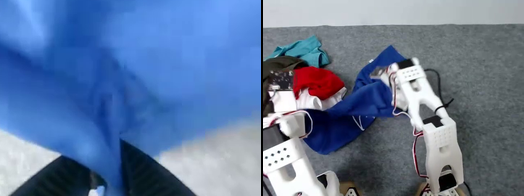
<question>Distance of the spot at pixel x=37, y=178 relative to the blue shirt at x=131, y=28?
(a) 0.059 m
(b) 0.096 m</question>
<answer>(a) 0.059 m</answer>
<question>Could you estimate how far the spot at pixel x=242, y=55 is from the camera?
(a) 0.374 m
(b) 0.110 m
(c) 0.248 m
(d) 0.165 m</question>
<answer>(b) 0.110 m</answer>
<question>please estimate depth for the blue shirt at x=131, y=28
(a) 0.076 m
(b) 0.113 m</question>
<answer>(b) 0.113 m</answer>
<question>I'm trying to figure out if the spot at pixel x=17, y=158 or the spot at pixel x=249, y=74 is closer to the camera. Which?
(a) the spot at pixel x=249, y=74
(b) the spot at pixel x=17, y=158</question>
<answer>(a) the spot at pixel x=249, y=74</answer>
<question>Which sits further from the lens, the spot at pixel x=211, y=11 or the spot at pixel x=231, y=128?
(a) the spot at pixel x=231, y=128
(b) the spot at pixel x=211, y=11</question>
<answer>(a) the spot at pixel x=231, y=128</answer>
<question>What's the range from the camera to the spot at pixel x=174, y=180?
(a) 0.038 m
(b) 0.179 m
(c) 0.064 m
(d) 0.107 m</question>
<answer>(d) 0.107 m</answer>
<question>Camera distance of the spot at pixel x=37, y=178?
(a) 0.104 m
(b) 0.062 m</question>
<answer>(a) 0.104 m</answer>
